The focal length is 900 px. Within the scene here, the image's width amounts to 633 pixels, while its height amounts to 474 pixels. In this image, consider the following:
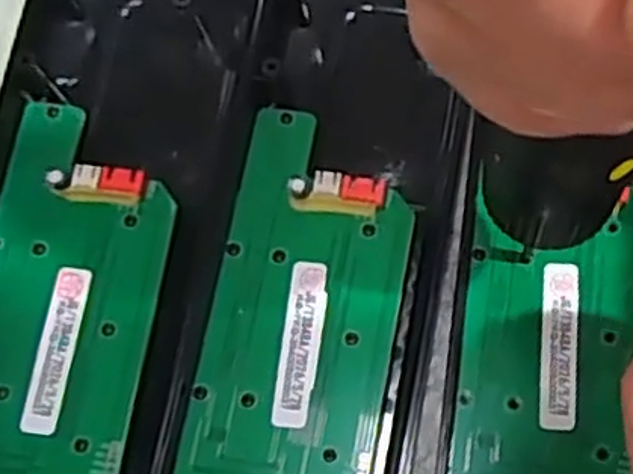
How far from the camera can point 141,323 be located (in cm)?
27.6

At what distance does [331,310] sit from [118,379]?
0.212 feet

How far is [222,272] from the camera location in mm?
278

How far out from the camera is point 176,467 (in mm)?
259

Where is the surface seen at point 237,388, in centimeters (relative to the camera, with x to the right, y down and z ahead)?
(-2.2, 4.4, 26.5)

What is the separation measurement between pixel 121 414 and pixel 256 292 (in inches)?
2.03

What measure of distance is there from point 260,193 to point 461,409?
0.09 meters

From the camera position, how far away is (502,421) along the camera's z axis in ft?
0.82

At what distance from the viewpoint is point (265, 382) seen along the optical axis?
26.4cm

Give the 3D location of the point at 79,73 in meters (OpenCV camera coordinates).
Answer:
(-0.076, -0.053, 0.315)

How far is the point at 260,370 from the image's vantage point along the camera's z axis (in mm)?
265

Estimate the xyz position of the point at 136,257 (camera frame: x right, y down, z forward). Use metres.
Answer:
(-0.053, 0.007, 0.283)

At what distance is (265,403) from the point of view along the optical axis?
0.860 feet

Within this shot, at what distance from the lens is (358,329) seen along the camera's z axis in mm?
265

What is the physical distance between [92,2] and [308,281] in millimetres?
124

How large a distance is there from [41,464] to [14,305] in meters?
0.05

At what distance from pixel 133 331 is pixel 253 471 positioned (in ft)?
0.18

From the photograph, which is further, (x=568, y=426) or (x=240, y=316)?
(x=240, y=316)

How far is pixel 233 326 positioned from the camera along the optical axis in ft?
0.89
